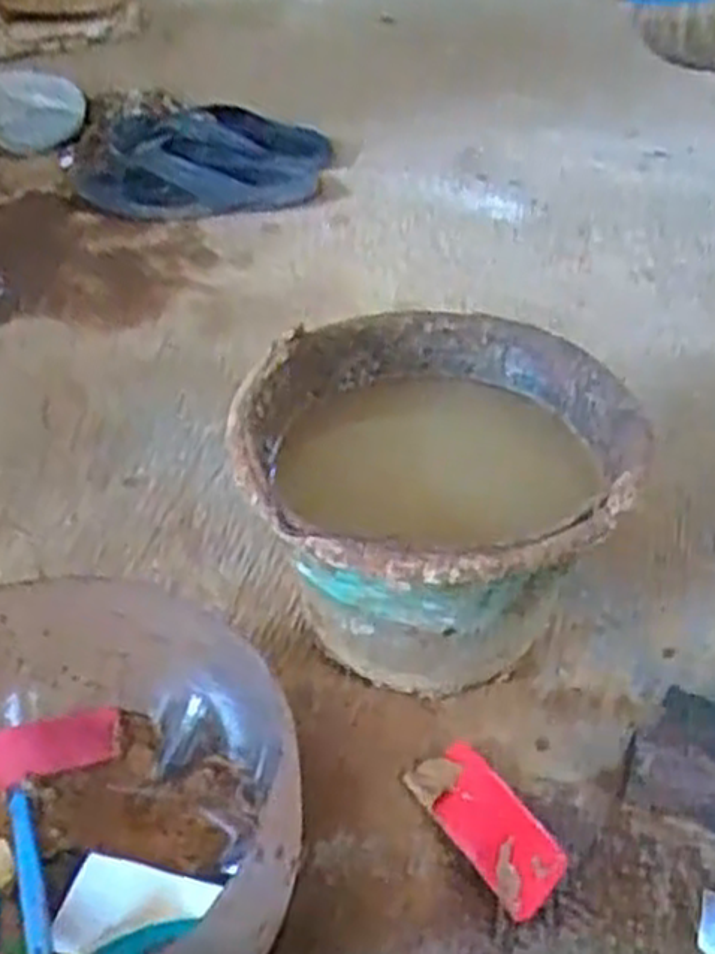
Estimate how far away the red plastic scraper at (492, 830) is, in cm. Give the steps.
Edges: (444, 754), (553, 892)
Real size ≈ 10.3 cm
Size in the image = sqrt((553 - 444)^2 + (892 - 754)^2) = 176 px
Focal length ≈ 1090 px
Distance from the camera = focal length * real size / size in the image = 1090 * 10.3 / 176 = 63.8 cm
